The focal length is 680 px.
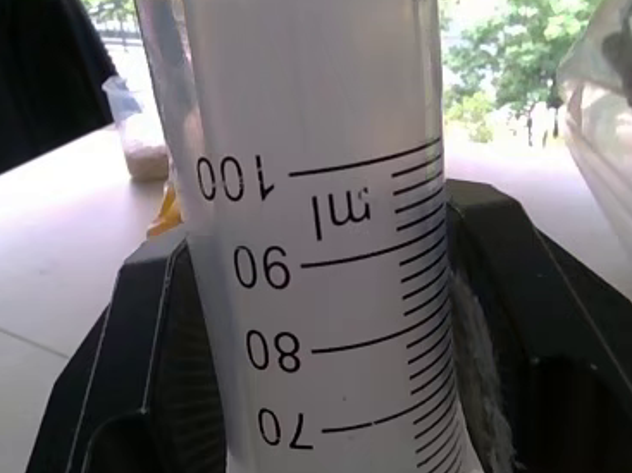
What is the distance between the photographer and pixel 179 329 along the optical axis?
0.076m

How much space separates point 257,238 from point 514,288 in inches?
1.08

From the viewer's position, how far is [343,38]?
0.232 ft

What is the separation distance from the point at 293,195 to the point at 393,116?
0.014m

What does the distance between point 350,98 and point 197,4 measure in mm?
19

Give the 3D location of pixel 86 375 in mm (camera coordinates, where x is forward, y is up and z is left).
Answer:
(67, -14, 23)

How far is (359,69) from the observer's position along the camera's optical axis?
0.072m

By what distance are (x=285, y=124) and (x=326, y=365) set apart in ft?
0.094

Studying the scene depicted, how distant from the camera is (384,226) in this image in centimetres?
7.7

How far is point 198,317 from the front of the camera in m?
0.085

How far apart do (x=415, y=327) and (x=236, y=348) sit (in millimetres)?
22

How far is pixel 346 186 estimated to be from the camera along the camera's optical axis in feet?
0.244

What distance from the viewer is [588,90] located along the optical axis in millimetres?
305

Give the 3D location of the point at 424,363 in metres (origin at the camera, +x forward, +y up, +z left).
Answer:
(0.085, -0.016, -0.013)

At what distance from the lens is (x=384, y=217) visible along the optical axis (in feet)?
0.252

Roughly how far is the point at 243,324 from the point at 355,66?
0.032 m

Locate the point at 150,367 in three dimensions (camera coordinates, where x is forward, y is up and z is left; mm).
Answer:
(67, -13, 16)

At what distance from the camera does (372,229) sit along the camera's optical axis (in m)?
0.076
